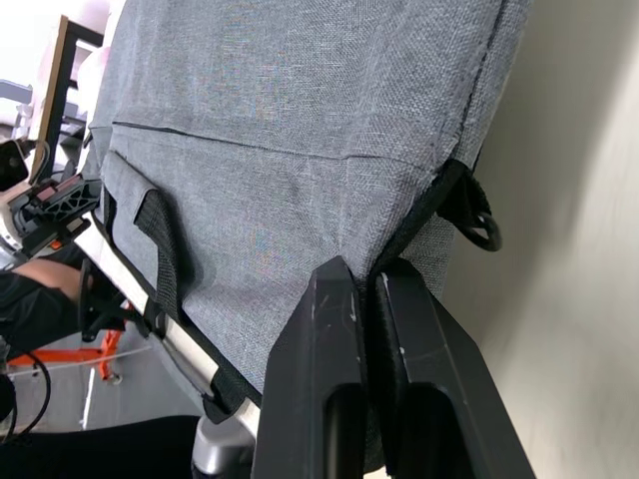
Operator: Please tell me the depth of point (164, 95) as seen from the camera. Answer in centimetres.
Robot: 20 cm from the camera.
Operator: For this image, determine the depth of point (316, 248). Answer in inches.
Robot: Roughly 4 in from the viewpoint.
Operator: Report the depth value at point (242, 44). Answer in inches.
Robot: About 6 in.
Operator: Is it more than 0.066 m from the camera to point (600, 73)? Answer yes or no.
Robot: yes
